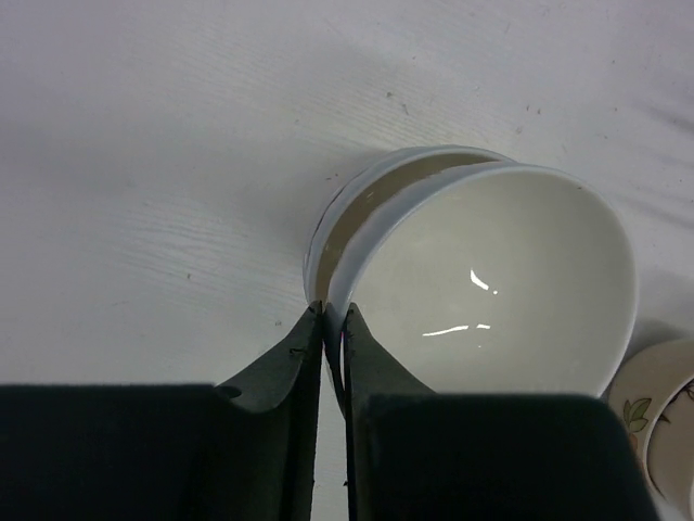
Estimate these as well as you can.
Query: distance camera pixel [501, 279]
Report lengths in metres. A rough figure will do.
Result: roughly 0.17 m
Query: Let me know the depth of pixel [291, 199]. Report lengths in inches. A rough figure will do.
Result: roughly 10 in
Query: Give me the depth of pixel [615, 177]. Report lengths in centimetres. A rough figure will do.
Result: roughly 28 cm
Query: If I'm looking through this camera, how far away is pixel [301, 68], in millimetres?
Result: roughly 233 mm
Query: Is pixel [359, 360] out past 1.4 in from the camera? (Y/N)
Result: Y
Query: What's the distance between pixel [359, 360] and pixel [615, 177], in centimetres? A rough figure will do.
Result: roughly 27 cm
